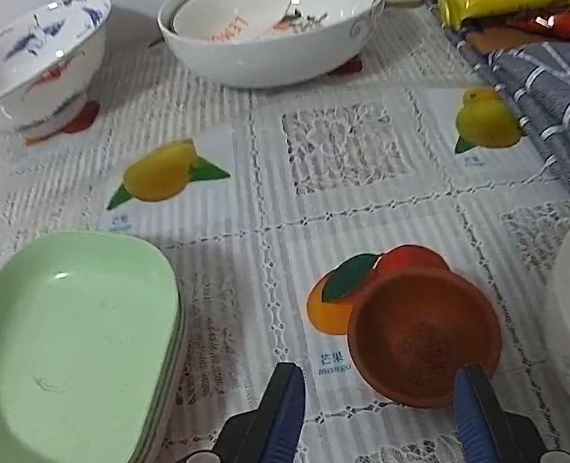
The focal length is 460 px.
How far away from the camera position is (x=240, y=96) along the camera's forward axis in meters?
0.376

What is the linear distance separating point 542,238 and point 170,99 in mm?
318

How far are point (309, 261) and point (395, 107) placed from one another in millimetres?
152

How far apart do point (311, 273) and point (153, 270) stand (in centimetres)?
8.8

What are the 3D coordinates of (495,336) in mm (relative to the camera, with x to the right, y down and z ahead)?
(95, 48, 190)

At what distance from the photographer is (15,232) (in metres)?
0.318

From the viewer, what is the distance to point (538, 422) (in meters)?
0.187

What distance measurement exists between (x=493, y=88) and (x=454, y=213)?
0.139 meters

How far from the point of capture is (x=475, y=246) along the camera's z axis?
25.7 cm

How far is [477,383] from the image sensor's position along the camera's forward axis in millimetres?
95

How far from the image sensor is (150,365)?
222 mm

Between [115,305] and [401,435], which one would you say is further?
[115,305]

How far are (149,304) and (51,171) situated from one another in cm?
19.5

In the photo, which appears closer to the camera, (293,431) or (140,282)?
(293,431)

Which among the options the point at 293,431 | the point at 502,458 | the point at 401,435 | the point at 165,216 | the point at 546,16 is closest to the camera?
the point at 502,458

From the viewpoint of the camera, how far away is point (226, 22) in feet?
1.390

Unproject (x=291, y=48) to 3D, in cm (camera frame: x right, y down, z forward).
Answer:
(0.1, -13.0, 31.1)

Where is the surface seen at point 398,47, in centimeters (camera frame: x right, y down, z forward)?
(9.9, -17.4, 40.0)

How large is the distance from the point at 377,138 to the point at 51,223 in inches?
9.85

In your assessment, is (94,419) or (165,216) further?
(165,216)

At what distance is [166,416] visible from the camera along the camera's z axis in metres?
0.197

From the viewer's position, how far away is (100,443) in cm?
20.3

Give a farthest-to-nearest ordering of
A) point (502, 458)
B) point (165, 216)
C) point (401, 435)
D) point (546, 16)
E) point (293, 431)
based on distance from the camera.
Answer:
point (546, 16)
point (165, 216)
point (401, 435)
point (293, 431)
point (502, 458)
